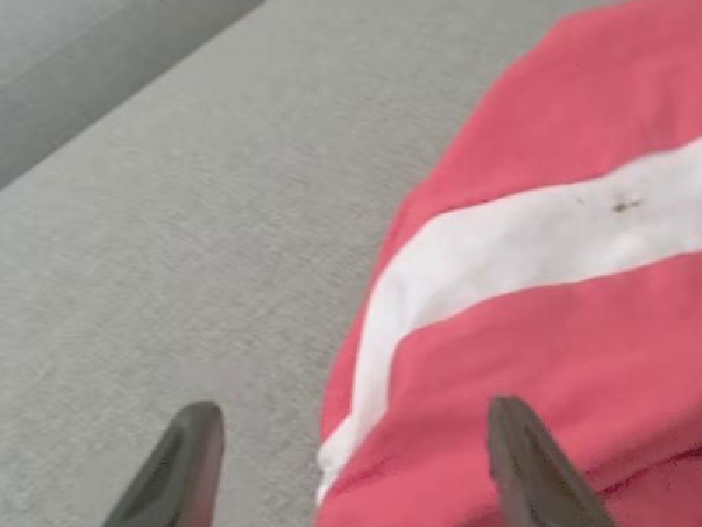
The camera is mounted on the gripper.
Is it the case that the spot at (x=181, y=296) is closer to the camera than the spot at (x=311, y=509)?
No
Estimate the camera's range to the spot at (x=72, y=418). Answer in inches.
~8.7 inches
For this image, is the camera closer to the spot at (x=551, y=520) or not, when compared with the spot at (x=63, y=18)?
Yes
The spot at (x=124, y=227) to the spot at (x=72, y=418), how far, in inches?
~3.6 inches
